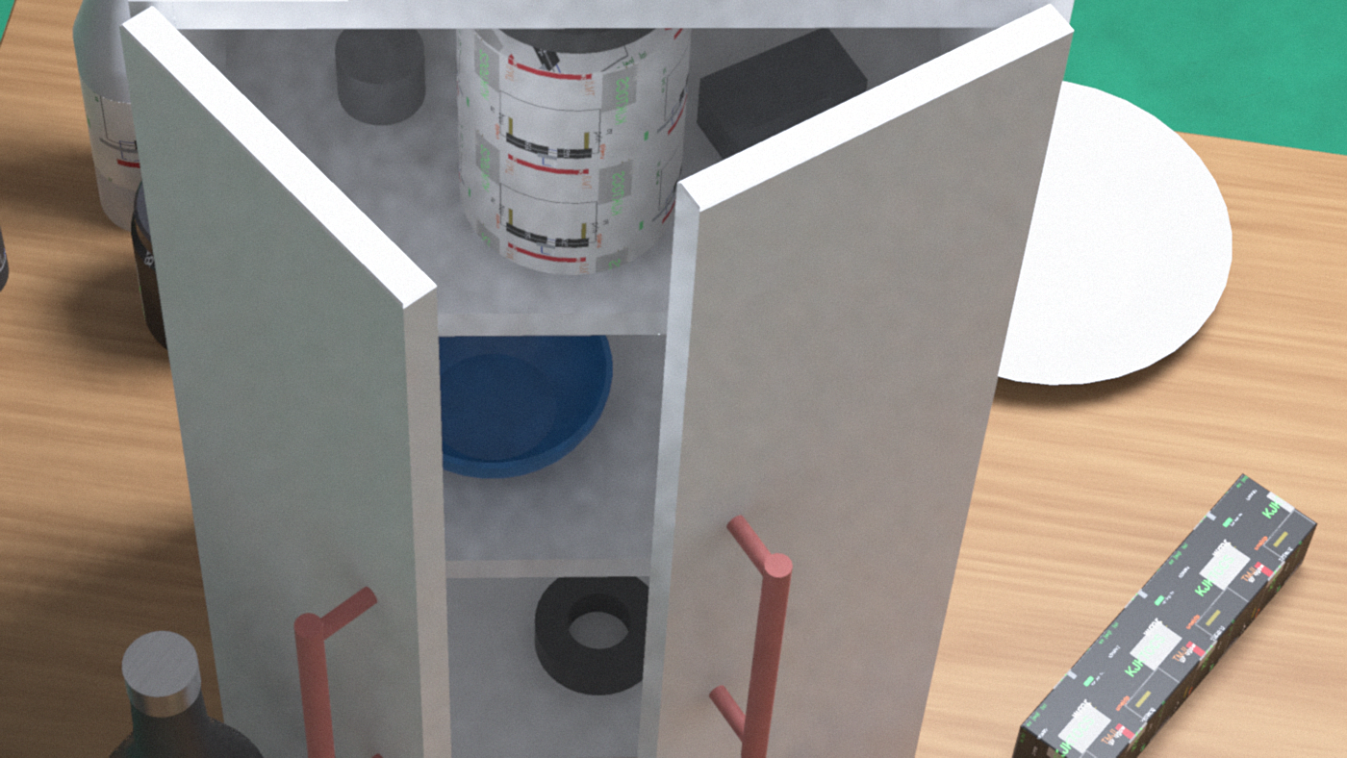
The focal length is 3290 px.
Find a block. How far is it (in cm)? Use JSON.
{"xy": [776, 91], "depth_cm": 133.5}
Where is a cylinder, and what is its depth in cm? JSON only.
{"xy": [380, 74], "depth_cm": 133.4}
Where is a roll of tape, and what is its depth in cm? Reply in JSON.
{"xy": [579, 658], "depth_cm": 162.8}
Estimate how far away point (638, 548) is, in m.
1.466
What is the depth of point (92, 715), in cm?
163.8
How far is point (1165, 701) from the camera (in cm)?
162.1
